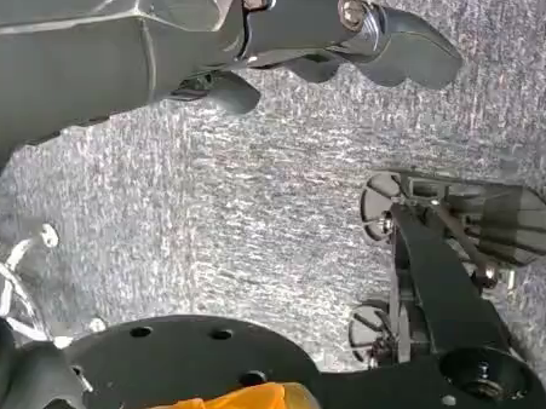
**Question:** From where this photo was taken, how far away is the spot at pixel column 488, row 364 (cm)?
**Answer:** 28.5 cm

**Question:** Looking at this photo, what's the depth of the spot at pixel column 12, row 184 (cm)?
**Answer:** 113.0 cm

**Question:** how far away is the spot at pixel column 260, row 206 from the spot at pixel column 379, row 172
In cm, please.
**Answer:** 20.6 cm

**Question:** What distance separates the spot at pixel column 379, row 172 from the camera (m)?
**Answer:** 0.678 m

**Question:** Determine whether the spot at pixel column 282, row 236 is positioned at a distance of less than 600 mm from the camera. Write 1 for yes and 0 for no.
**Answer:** 0

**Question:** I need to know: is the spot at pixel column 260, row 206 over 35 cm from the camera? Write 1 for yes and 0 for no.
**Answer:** 1

